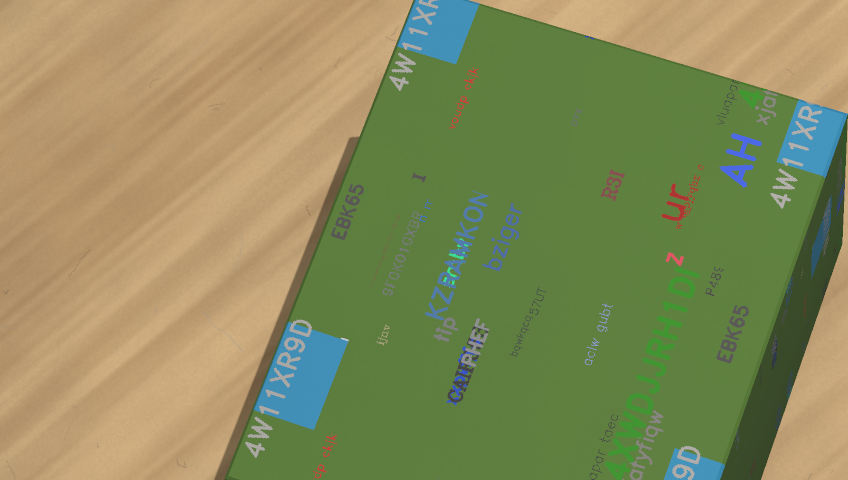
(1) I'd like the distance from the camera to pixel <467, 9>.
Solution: 77.0 centimetres
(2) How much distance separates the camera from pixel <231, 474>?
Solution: 73.9 centimetres
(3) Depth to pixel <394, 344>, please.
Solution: 74.5 centimetres
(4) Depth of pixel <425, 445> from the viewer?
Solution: 73.6 centimetres
